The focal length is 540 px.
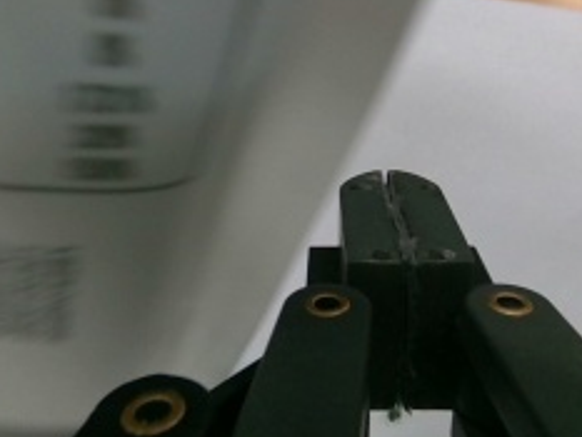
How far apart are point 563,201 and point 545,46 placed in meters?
0.134

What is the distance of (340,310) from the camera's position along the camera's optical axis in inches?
2.69

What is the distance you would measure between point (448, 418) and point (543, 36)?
24.6 centimetres

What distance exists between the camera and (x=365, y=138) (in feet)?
0.883

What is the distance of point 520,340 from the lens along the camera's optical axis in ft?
0.199

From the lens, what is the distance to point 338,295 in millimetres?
71

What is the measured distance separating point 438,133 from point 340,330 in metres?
0.213

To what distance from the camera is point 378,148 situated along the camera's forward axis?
0.261 meters

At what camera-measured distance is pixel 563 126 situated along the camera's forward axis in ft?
0.799

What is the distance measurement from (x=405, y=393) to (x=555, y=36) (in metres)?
0.296

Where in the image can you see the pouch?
(63, 51)

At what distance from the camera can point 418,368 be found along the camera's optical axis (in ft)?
0.256

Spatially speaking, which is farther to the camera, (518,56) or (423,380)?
(518,56)

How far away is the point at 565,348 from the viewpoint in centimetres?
5.9

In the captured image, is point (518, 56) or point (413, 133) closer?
point (413, 133)

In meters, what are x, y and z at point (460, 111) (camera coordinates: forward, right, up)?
(0.270, 0.087, 0.055)

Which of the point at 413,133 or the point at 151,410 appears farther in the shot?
the point at 413,133

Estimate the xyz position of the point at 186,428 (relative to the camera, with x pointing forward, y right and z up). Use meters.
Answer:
(0.055, -0.010, -0.020)
